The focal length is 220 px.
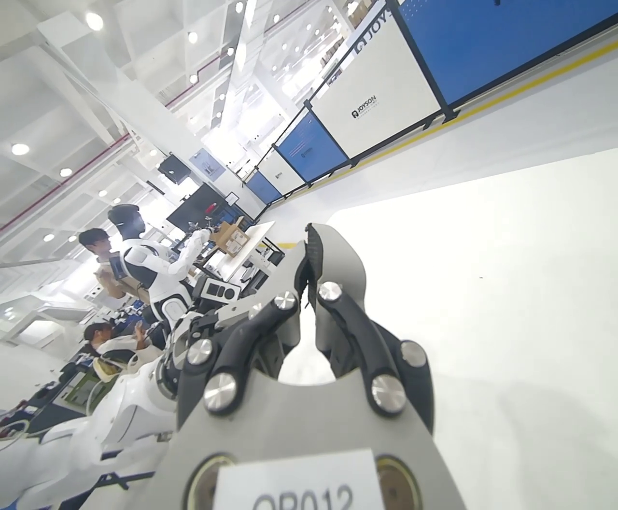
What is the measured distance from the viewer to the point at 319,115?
2.99 metres

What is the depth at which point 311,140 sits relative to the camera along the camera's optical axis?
133.38 inches

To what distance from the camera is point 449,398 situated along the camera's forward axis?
235 millimetres

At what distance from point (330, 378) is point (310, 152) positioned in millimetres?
3667

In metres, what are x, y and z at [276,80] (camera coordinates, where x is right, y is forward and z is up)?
(-1.063, 4.780, 3.537)

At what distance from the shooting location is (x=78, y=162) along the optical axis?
3.72m

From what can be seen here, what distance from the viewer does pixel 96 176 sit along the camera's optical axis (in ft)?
12.89

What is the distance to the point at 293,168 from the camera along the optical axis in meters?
4.13

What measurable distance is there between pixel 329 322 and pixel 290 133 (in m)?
3.88

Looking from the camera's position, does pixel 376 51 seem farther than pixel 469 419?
Yes

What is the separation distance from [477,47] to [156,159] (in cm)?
519.7

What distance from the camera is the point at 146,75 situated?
3.52 meters

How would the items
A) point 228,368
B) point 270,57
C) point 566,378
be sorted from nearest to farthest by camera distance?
point 228,368
point 566,378
point 270,57

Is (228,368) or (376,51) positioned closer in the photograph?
(228,368)

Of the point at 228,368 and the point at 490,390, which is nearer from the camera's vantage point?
the point at 228,368

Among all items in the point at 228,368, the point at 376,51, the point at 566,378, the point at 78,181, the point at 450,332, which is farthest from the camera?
the point at 78,181

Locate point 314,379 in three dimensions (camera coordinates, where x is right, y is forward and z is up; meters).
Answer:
(-0.017, 0.375, -0.246)

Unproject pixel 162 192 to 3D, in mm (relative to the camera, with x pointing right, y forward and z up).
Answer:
(-3210, 4244, 919)

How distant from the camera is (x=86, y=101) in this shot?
307.9 centimetres

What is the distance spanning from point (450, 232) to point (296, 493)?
420 millimetres

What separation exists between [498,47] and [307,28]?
4.35 meters

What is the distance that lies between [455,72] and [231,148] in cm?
485.6

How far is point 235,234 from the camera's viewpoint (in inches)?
79.41
